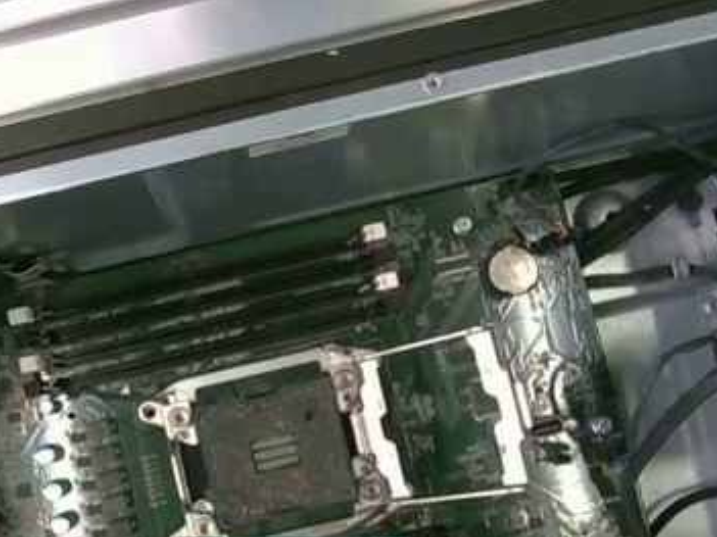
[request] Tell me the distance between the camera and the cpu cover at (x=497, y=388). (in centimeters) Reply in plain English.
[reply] Somewhere near 34.5 cm.
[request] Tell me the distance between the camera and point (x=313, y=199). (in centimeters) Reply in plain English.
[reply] Somewhere near 31.8 cm.
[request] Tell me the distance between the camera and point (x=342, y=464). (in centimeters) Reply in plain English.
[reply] Somewhere near 32.8 cm.
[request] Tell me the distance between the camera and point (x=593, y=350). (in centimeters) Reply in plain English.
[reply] Somewhere near 35.3 cm.
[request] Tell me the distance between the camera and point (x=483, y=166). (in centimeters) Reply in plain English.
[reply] Somewhere near 33.5 cm.
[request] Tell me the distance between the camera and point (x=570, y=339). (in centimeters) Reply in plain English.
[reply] Somewhere near 35.2 cm.
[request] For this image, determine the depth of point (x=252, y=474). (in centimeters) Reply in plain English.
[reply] Somewhere near 32.4 cm.
